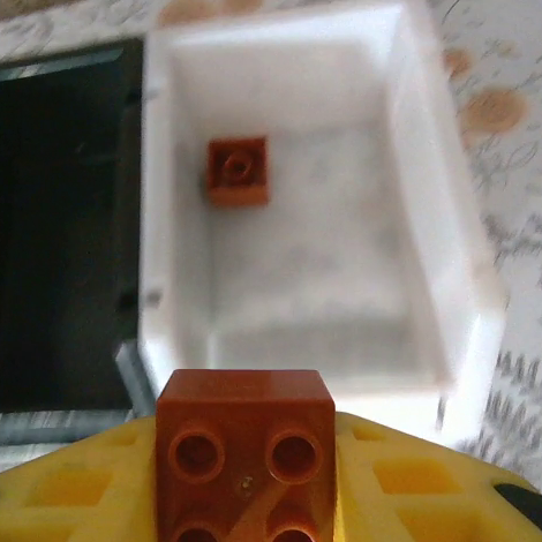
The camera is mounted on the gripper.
To bring the white tray at (361, 278) to the orange-brown lego at (238, 160), should the robot move it toward the left or the right side of the image?
1) right 2) left
2
To put the orange-brown lego at (238, 160) at the white tray at (361, 278), which way in the frame must it move? Choose up or down.
1) down 2) up
1
Given a 5 cm finger opening, is the orange-brown lego at (238, 160) narrow enough?
1) No 2) Yes
2
